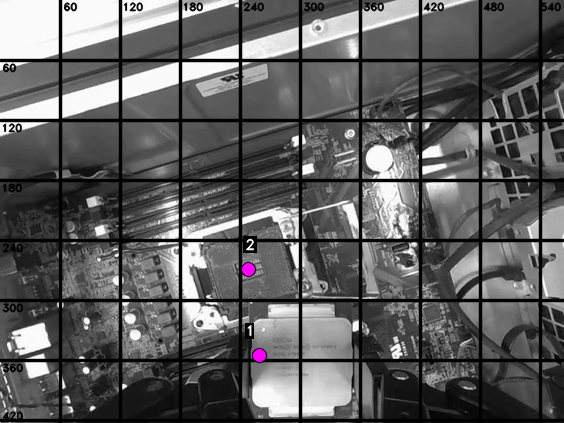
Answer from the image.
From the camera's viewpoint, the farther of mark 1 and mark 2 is mark 2.
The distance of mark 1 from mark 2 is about 11.8 cm.
